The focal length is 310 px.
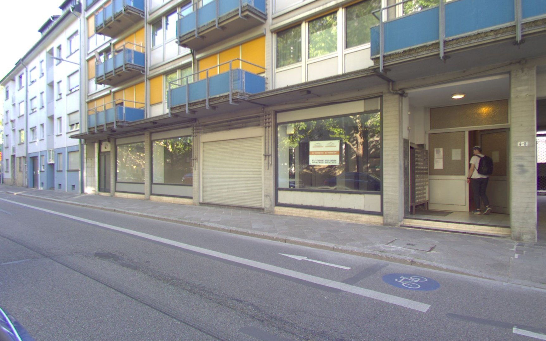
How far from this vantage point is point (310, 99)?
946 centimetres

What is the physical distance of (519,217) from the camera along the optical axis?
793 centimetres

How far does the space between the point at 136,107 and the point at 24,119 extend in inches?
929

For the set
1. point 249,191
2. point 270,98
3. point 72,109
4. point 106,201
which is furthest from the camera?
point 72,109

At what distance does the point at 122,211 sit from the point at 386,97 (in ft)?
34.1

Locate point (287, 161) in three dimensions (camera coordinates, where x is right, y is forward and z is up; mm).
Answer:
(475, 10858, 309)

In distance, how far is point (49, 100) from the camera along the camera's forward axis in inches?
1046

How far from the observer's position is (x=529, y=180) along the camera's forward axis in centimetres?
633

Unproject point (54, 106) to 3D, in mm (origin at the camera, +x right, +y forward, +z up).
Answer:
(-17878, 24830, 5092)

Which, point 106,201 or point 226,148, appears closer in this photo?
point 226,148

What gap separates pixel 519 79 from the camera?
641 centimetres

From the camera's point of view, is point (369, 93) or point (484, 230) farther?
point (369, 93)

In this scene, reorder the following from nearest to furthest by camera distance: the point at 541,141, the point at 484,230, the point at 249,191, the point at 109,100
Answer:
the point at 541,141 < the point at 484,230 < the point at 249,191 < the point at 109,100

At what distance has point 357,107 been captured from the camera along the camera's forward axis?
8.68m

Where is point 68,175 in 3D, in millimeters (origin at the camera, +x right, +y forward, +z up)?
(-15235, 22699, -347)

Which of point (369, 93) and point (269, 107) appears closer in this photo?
point (369, 93)

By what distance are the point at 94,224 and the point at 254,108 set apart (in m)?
6.34

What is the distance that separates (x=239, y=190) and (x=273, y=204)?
1716 mm

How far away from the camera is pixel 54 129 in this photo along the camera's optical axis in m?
24.8

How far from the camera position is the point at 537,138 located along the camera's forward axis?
629 centimetres

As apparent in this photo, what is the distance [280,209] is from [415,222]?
4.04 m

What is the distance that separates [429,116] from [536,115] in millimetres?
3553

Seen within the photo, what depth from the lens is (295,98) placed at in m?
9.65
